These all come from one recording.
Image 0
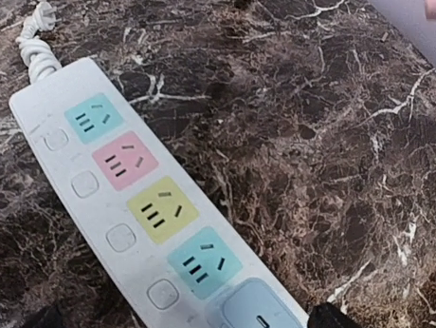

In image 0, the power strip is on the left.
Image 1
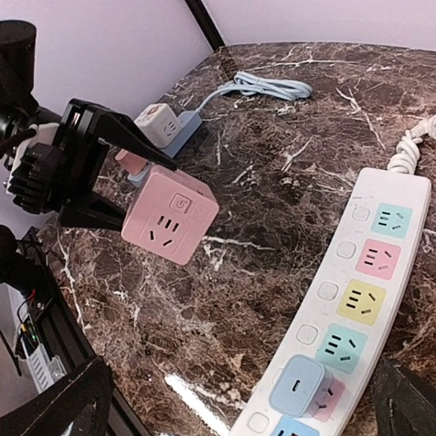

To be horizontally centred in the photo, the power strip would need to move left.
